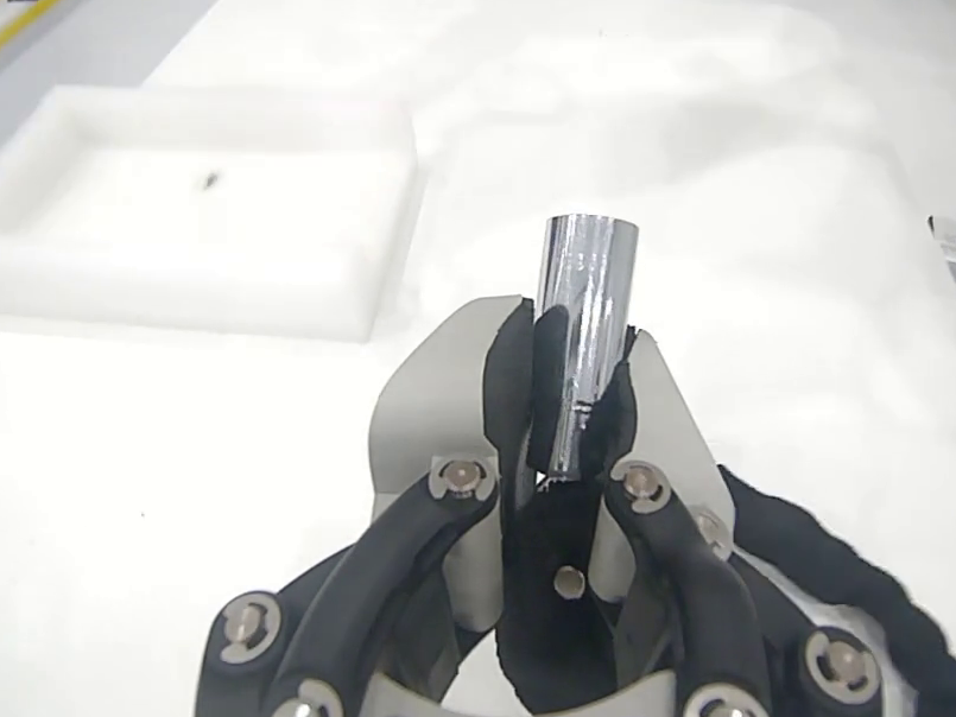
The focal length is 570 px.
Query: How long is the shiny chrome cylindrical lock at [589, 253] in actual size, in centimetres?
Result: I'd say 5.3 centimetres.
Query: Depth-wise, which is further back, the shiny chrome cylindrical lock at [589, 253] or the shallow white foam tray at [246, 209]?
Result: Farther: the shallow white foam tray
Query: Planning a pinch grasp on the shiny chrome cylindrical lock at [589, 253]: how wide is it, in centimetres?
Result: Maybe 1.8 centimetres.
